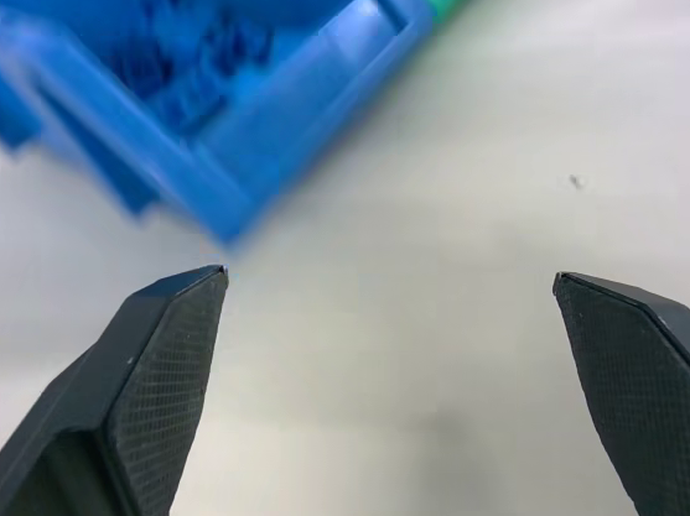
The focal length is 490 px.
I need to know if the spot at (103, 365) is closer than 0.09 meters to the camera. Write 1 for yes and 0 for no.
1

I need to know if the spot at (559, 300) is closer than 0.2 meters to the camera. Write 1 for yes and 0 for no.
1

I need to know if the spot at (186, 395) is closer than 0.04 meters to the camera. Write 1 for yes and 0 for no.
0

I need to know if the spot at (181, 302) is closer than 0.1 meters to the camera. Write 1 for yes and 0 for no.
1

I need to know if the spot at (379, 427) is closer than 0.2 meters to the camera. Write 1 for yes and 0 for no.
1

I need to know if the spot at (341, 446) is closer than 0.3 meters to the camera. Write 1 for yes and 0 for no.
1

